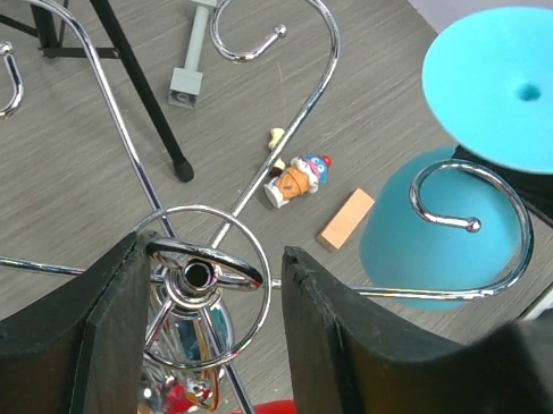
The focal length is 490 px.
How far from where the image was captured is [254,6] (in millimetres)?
620

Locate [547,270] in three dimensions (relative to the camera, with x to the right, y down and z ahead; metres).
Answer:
(0.315, 0.074, 0.607)

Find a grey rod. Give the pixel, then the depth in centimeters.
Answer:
(192, 51), 54.4 centimeters

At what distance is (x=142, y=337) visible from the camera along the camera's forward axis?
11.5 cm

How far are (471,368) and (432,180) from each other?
0.675ft

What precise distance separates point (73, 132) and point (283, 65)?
0.863ft

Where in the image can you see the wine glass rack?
(195,273)

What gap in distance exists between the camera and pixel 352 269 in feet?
1.767

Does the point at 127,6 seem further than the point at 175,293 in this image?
Yes

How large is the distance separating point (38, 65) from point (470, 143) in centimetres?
49.5

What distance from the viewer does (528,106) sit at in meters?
0.181

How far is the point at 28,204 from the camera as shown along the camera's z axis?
1.526 ft

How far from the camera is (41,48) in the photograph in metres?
0.495

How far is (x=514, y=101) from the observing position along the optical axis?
0.182 meters

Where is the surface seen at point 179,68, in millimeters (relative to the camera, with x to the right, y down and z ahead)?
(-114, -162, 561)

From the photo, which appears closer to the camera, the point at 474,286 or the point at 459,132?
the point at 459,132

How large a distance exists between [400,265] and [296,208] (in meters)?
0.282

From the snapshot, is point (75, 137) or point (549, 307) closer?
point (75, 137)

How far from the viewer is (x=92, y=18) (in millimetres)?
551
